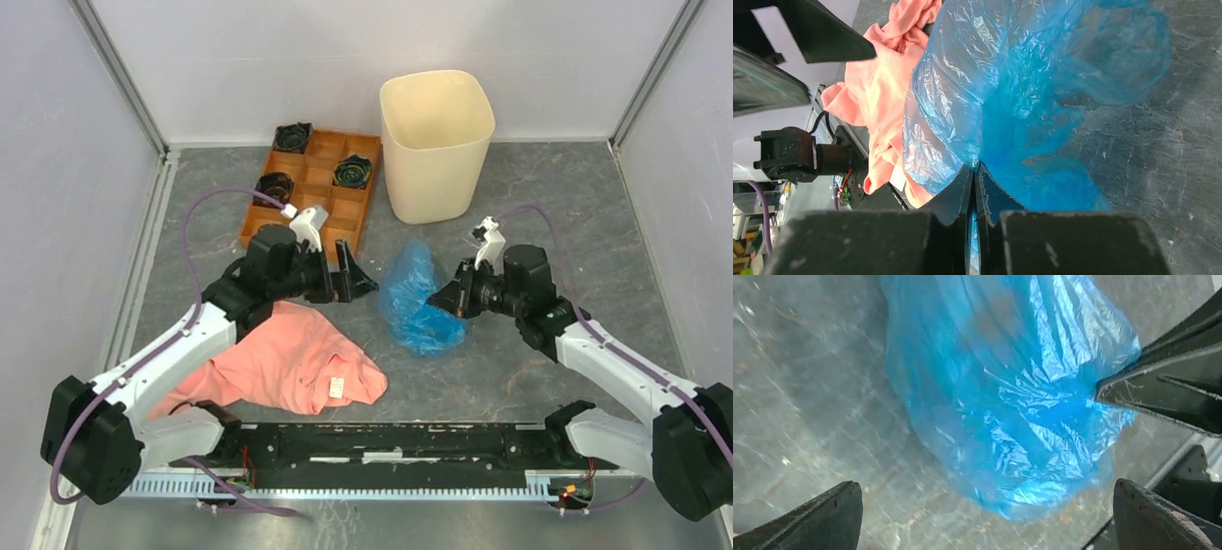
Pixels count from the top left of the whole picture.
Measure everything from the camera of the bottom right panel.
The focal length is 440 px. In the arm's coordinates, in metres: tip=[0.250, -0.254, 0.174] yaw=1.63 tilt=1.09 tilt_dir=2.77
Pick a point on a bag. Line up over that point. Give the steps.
Bag: at (1000, 353)
Going straight down, the gripper lands at: (824, 476)
Gap right in the image ≈ 0.050 m
Gap up in the image ≈ 0.063 m
Image right, in the arm's axes = (cos(yaw), sin(yaw)) = (cos(1.63), sin(1.63)) = (-0.059, 0.998)
Image up, in the arm's axes = (-sin(yaw), cos(yaw)) = (-0.998, -0.059)
Move = gap right × image right + gap up × image up = 0.050 × (-0.059, 0.998) + 0.063 × (-0.998, -0.059) = (-0.066, 0.046) m
Goal = tip + move = (0.250, -0.254) + (-0.066, 0.046) = (0.184, -0.208) m
Distance to move = √((-0.066)² + 0.046²) = 0.080 m
Lined up to begin with (within 0.02 m)? 0.080 ≥ 0.02, so no
